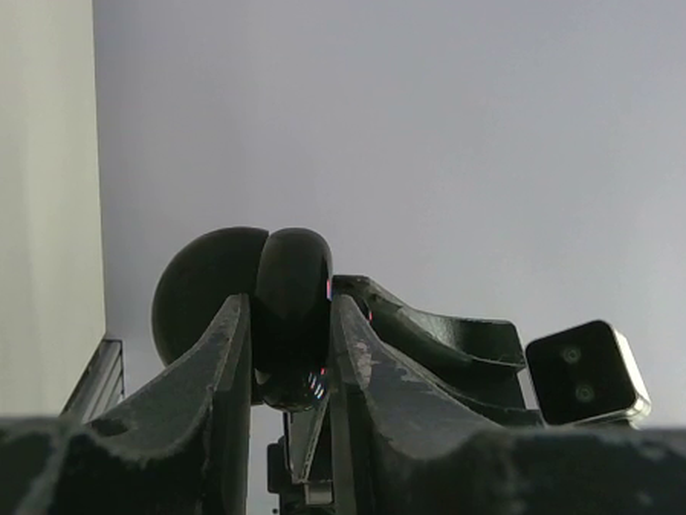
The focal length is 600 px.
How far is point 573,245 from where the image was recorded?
821 millimetres

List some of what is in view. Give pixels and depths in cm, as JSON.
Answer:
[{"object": "black charging case", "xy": [294, 297], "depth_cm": 14.2}]

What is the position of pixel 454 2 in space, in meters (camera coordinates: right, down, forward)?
(0.133, -0.304, 0.704)

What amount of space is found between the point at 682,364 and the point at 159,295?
0.927 m

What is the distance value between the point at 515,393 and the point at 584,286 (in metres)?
0.638

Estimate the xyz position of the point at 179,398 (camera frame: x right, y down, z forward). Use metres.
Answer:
(-0.023, 0.020, 0.084)

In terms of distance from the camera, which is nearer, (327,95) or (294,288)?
(294,288)

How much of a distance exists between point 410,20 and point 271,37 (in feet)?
0.548

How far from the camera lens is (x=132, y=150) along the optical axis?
69.8 cm

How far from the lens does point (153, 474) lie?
0.036 m

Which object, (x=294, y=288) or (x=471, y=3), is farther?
(x=471, y=3)

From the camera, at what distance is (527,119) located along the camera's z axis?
760 millimetres

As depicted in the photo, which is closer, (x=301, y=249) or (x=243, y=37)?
(x=301, y=249)

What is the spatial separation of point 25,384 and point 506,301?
1.990 feet

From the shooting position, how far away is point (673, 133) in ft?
2.609

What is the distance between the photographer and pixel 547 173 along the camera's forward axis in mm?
785

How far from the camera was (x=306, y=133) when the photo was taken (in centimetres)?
72.5

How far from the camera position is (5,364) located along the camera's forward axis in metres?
0.403
